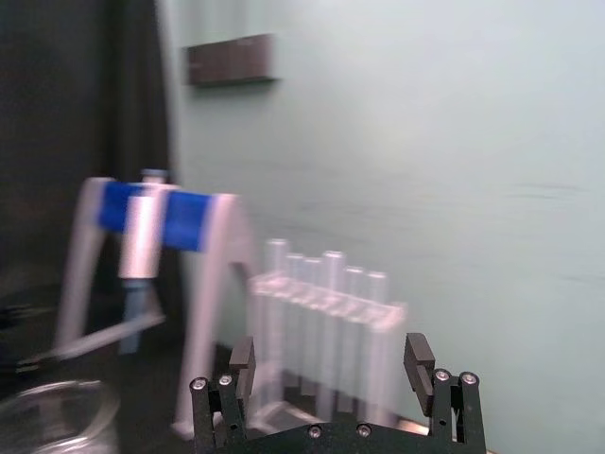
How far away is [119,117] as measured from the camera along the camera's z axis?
87.2cm

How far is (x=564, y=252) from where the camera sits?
0.583 m

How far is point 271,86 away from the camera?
2.677ft

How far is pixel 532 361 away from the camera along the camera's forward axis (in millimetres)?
631

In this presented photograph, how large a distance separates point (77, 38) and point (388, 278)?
0.827m

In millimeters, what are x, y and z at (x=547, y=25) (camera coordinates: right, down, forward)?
(366, -302, 550)

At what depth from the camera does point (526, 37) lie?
1.857 feet

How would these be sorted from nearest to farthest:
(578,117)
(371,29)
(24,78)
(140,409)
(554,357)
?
(140,409), (578,117), (554,357), (371,29), (24,78)

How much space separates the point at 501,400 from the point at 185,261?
0.821m

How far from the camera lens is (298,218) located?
85.3 cm

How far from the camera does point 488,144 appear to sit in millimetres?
616

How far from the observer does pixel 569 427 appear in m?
0.617

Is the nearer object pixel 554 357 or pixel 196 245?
pixel 196 245

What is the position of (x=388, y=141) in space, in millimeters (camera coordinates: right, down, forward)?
(164, -164, 707)

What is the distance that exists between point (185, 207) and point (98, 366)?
30.6 centimetres

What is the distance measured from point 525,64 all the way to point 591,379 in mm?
510

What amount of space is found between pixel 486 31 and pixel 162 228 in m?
0.582

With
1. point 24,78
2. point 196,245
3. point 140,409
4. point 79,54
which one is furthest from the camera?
point 79,54

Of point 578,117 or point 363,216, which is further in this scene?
point 363,216

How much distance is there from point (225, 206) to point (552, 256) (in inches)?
20.62

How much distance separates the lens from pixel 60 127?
0.800m

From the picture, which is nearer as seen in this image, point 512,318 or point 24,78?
point 512,318

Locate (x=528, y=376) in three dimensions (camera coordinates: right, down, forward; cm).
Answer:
(39.3, 25.8, 63.8)
